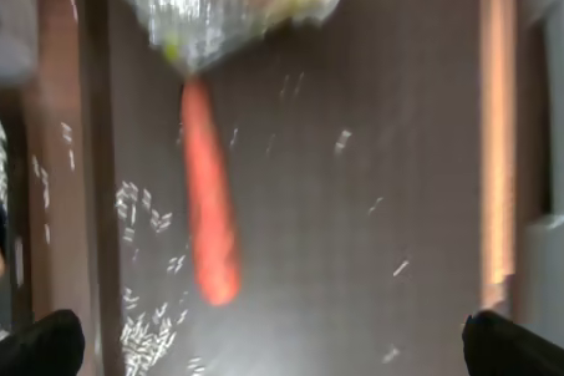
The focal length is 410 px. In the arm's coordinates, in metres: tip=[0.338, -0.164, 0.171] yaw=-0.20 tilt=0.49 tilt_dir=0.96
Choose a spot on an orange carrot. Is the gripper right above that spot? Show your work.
Orange carrot: pixel (208, 202)
Going straight down, the gripper lands at: (223, 242)
Gap right in the image ≈ -0.008 m
Gap up in the image ≈ 0.024 m
Image right, in the arm's axes = (cos(yaw), sin(yaw)) = (cos(-0.20), sin(-0.20)) = (0.980, -0.199)
Image up, in the arm's axes = (-sin(yaw), cos(yaw)) = (0.199, 0.980)
Move = gap right × image right + gap up × image up = -0.008 × (0.980, -0.199) + 0.024 × (0.199, 0.980) = (-0.003, 0.025) m
Goal = tip + move = (0.338, -0.164) + (-0.003, 0.025) = (0.335, -0.139) m
Length of the move = √((-0.003)² + 0.025²) = 0.025 m
Lined up (within 0.02 m)? 0.025 ≥ 0.02, so no
